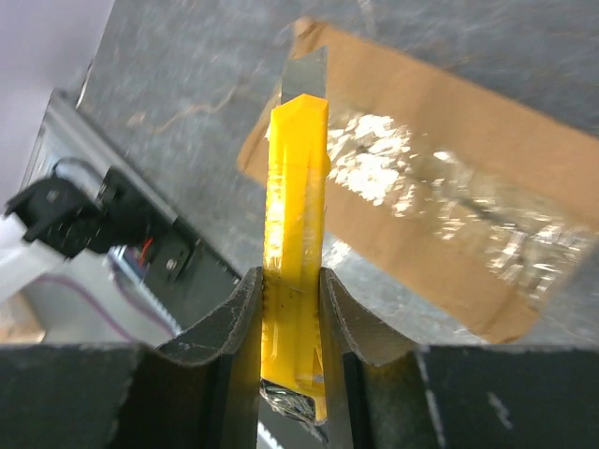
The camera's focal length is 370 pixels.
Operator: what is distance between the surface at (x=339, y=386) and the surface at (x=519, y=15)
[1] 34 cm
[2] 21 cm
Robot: [1] 34 cm
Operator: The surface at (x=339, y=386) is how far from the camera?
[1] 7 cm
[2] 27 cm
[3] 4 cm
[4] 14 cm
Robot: [1] 7 cm
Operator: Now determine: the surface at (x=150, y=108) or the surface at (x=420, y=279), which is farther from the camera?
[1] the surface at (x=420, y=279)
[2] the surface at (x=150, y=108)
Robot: [2] the surface at (x=150, y=108)
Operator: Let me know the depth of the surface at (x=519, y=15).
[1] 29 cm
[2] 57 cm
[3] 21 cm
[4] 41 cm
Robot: [1] 29 cm
